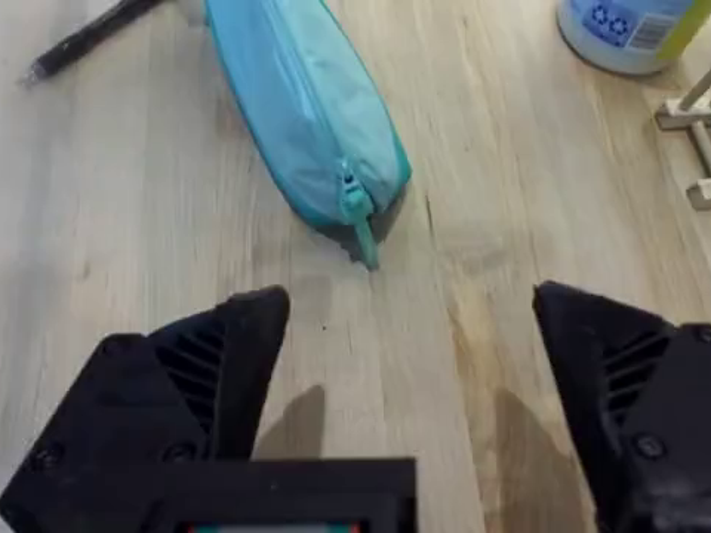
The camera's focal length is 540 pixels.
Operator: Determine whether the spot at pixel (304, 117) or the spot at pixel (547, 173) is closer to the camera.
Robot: the spot at pixel (304, 117)
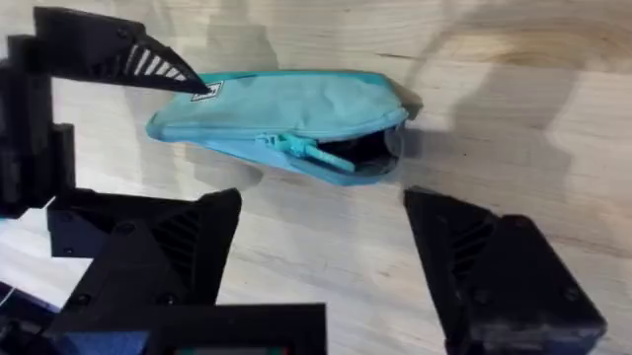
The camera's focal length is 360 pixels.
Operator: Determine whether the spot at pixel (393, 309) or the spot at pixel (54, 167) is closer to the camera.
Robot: the spot at pixel (54, 167)
